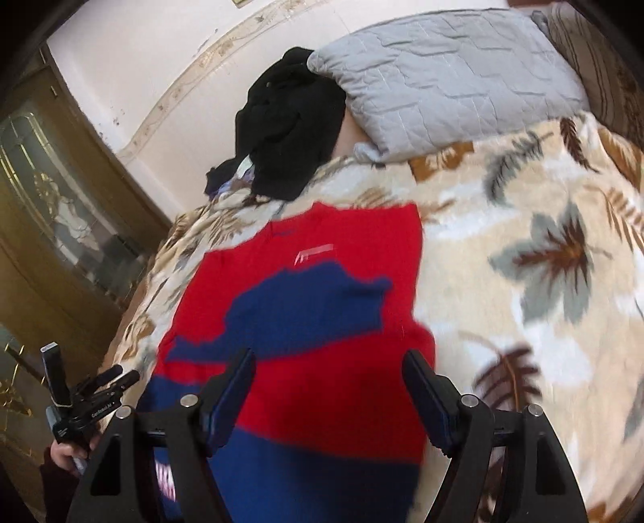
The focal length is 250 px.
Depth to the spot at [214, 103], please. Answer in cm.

Maybe 70.3 centimeters.

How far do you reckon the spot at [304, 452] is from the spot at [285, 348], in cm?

My estimate is 10.1 centimeters.

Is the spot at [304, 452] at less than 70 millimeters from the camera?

No

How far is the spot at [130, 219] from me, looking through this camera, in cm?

Roughly 91.7 centimeters.

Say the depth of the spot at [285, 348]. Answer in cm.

I'd estimate 22.9 centimeters.

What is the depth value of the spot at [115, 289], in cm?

It's about 83.2 centimeters away.

